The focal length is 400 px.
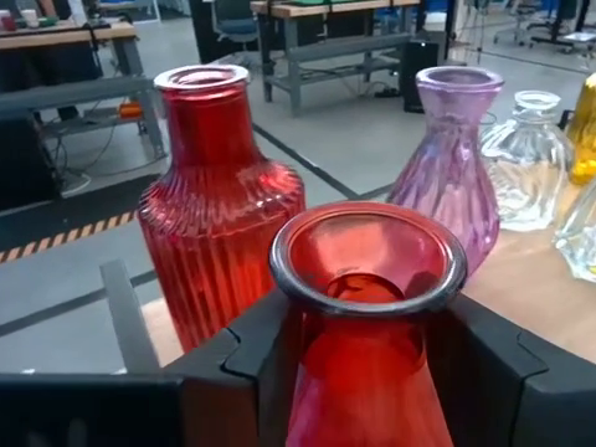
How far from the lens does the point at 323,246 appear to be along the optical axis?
0.100 m

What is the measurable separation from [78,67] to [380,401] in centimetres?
283.4

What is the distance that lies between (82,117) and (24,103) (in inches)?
15.74

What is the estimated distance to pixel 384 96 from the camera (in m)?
3.698

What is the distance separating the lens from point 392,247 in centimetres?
10.0

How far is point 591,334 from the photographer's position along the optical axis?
18.2 cm

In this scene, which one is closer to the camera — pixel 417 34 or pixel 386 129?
pixel 386 129

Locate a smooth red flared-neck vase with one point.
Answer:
[365,298]

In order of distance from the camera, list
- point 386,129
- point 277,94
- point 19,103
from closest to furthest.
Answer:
point 19,103
point 386,129
point 277,94

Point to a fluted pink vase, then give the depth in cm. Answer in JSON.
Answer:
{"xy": [452, 163], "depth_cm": 17.8}

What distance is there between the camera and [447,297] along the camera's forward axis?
0.078 metres

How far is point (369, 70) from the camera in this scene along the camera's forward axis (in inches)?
144.29

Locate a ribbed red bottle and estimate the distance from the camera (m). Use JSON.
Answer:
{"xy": [214, 200], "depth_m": 0.135}

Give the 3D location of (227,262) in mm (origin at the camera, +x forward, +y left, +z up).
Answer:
(136, 23, -13)

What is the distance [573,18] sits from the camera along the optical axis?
14.197 ft

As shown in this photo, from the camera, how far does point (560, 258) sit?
22.8 cm

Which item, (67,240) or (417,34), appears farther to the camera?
(417,34)

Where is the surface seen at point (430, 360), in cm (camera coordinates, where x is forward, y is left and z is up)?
(9.0, -3.1, -3.2)

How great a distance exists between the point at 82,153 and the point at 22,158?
575 mm

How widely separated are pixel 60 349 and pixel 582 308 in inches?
65.82
